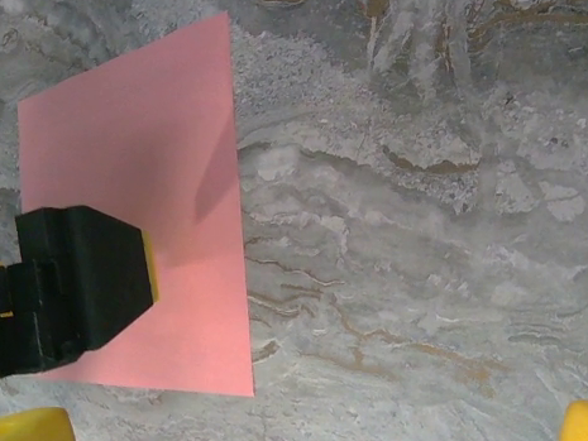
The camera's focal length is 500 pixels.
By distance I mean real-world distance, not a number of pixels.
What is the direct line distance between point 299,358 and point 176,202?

11.0 centimetres

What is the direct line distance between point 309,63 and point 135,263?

12.1 centimetres

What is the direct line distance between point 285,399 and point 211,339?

5.2 centimetres

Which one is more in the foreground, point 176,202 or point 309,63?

Point 309,63

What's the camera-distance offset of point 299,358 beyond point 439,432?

3.7 centimetres

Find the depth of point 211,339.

25.6 centimetres

